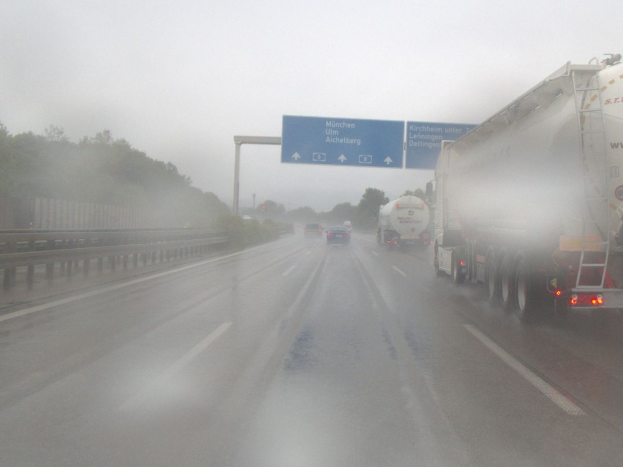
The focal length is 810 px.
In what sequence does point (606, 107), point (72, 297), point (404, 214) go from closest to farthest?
point (606, 107)
point (72, 297)
point (404, 214)

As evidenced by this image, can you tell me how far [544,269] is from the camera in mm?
9877

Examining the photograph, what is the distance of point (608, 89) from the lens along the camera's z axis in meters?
9.60

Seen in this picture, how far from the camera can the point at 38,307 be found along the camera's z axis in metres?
14.8

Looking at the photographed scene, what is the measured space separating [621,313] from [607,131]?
7.00ft

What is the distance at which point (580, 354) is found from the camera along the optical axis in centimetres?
969

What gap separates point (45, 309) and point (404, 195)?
115ft

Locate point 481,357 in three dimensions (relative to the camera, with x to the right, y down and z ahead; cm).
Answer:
(208, 145, 978)

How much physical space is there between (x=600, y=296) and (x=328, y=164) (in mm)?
56513

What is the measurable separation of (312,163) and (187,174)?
10046 mm

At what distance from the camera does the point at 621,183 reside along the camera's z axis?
9543 millimetres

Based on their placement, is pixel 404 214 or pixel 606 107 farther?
pixel 404 214

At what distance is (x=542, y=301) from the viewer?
990 cm

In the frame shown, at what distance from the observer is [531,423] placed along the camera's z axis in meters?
9.49

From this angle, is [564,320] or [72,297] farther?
[72,297]

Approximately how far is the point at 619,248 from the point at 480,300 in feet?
6.06

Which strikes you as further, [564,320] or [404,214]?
[404,214]

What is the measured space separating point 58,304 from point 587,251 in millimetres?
9994

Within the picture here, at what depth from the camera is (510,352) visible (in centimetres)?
971

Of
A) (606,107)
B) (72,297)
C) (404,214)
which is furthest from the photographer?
(404,214)

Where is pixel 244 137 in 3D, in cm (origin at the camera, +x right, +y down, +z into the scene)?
(-539, -738, 6545)

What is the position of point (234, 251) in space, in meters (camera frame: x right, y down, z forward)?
(-6.19, 1.37, 65.66)

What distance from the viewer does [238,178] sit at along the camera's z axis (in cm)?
6577
